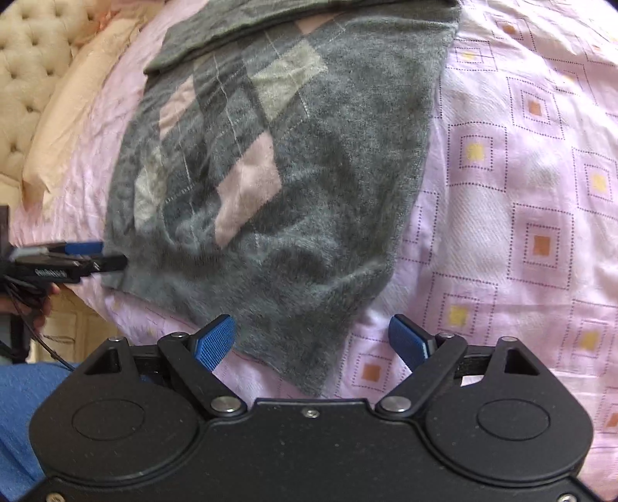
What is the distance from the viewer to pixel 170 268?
0.22m

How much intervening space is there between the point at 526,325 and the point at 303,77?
0.21 metres

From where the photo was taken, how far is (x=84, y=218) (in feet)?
1.13

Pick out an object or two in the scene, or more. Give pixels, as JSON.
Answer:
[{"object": "tufted headboard", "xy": [26, 57]}, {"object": "beige quilt", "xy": [74, 116]}]

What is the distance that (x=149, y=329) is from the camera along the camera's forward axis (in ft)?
0.77

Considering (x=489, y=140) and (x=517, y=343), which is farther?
(x=489, y=140)

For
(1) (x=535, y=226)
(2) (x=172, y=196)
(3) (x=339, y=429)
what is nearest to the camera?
(3) (x=339, y=429)

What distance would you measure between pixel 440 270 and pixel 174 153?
0.24 meters

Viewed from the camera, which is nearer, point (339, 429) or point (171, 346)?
point (339, 429)

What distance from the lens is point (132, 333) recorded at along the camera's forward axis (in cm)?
24.7

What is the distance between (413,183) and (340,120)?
0.07 metres

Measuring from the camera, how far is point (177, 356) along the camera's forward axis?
0.08 meters

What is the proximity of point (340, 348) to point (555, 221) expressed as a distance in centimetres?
13.6

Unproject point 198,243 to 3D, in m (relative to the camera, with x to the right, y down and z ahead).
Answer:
(-0.085, -0.008, 0.202)

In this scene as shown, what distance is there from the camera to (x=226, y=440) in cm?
4.6

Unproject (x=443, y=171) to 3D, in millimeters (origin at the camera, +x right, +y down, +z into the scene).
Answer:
(71, -44, 141)

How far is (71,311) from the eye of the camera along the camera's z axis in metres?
0.64

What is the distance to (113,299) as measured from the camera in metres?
0.27
